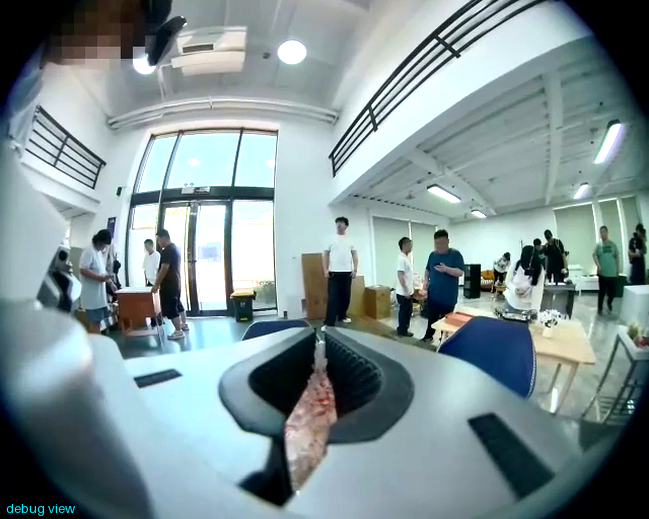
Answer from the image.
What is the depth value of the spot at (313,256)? 9.8 ft.
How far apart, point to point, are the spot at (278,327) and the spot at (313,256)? 7.6 ft.
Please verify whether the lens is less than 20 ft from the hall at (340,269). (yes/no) Yes.
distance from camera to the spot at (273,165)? 10.4 ft.
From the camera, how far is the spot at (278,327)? 2.2 ft.
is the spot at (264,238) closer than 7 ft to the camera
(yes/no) No.
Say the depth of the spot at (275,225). 9.8 ft.
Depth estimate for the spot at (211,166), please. 8.7 ft.
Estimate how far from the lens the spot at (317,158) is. 10.9 ft.
